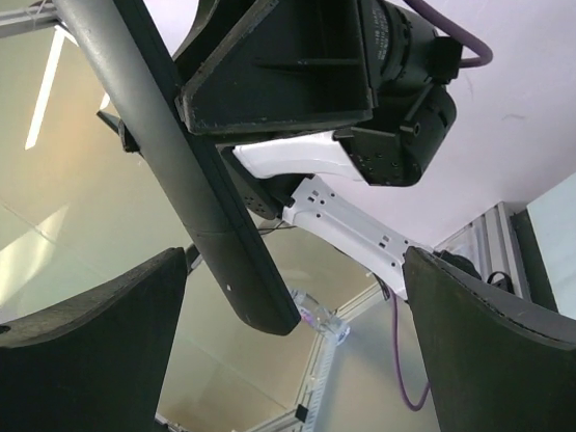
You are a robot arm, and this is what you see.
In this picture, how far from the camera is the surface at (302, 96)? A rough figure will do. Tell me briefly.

Roughly 163 mm.

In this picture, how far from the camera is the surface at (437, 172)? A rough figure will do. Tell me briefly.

Roughly 762 mm.

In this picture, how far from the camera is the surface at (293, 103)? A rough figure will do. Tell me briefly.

Roughly 159 mm.

